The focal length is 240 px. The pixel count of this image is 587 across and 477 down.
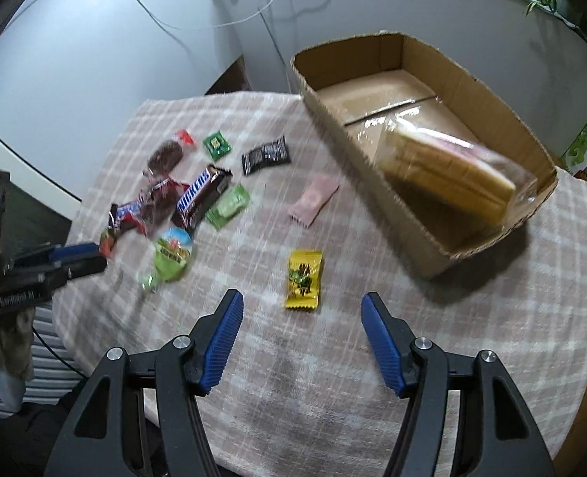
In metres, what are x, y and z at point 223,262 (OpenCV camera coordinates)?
(-0.061, 0.021, 0.205)

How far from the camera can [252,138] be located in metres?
0.249

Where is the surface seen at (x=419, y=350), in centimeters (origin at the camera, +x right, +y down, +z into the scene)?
(4.3, 3.8, 6.7)

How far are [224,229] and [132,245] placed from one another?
0.126m

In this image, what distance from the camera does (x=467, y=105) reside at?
18.0cm

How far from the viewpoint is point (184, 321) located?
0.627ft

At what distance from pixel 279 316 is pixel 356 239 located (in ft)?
0.282

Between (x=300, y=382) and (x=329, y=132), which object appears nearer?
(x=300, y=382)

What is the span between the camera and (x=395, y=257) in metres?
0.177

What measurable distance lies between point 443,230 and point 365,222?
0.067m

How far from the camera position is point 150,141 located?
299 millimetres

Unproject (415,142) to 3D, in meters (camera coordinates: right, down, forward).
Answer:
(0.074, -0.059, 0.125)

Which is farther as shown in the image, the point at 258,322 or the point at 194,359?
the point at 258,322

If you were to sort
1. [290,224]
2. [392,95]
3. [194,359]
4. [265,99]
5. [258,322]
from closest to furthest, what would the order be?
[194,359]
[258,322]
[290,224]
[392,95]
[265,99]

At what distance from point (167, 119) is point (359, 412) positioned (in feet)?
1.424

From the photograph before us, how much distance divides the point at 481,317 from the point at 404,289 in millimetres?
75

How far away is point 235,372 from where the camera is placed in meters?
0.168

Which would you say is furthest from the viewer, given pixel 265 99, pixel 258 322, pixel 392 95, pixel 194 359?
pixel 265 99

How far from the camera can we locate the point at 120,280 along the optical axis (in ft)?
0.729

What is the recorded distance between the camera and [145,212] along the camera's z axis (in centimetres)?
21.6

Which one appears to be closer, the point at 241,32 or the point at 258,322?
the point at 258,322

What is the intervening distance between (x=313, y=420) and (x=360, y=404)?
0.121 feet

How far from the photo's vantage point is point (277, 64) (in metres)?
0.596
